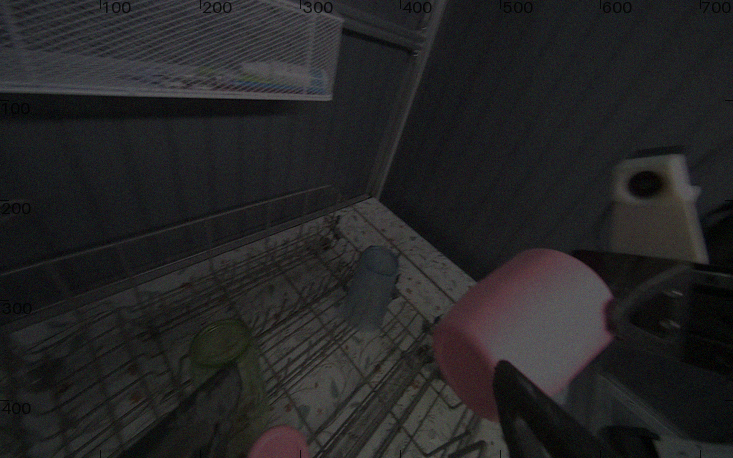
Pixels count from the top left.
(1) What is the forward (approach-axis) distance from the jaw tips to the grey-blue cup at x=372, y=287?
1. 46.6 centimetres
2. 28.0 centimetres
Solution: 2
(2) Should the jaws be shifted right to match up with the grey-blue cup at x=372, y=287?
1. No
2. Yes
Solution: 2
